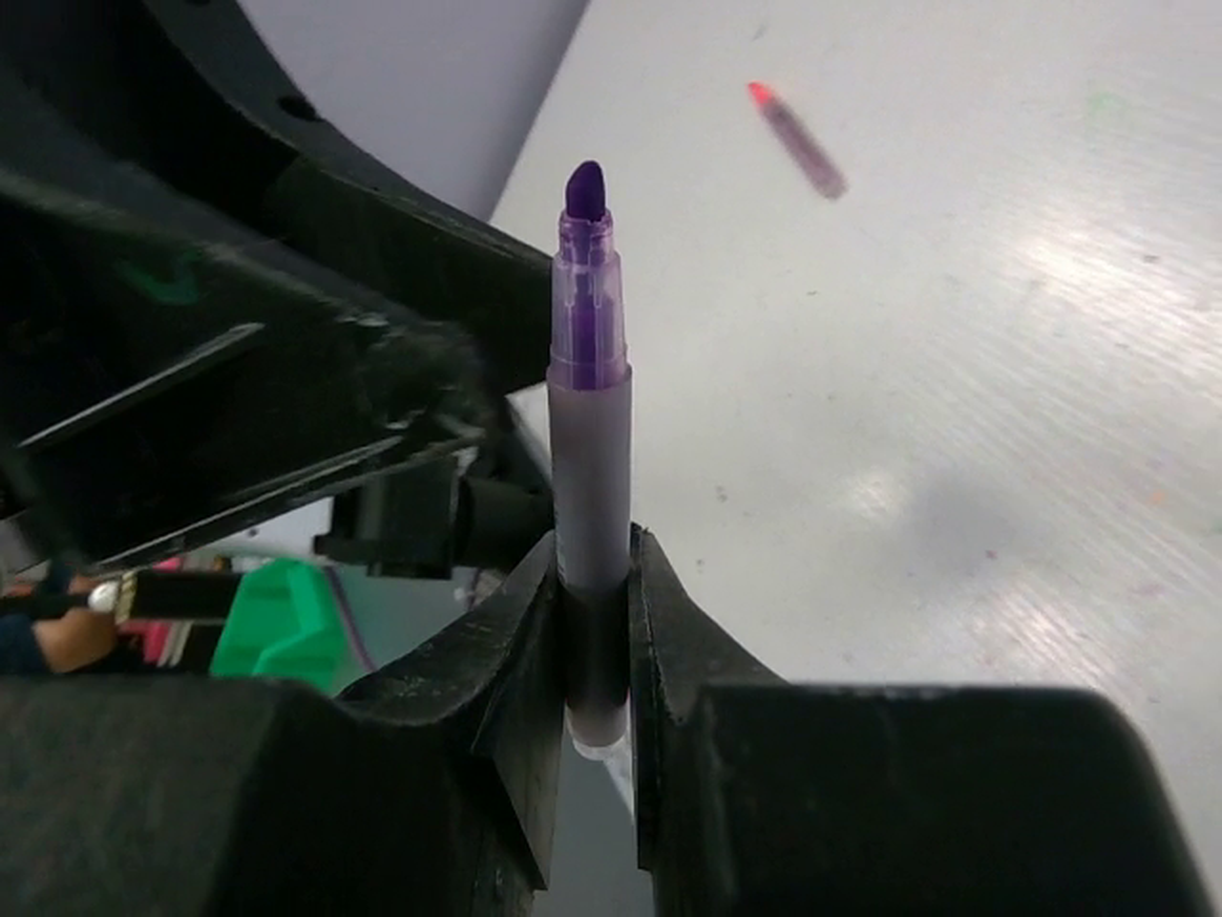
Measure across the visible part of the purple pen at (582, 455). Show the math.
Physical size: about 1.0 cm
Opposite edges: (552, 455), (629, 455)
Size in pixels = 629 - 552 = 77 px
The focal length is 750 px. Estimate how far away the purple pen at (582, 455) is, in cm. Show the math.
Depth = focal length * physical size / size in pixels = 750 * 1.0 / 77 = 9.7 cm
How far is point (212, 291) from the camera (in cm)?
10.1
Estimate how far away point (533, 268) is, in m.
0.111
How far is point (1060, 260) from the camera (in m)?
0.303
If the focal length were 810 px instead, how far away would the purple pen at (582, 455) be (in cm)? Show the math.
Depth = focal length * physical size / size in pixels = 810 * 1.0 / 77 = 10.5 cm
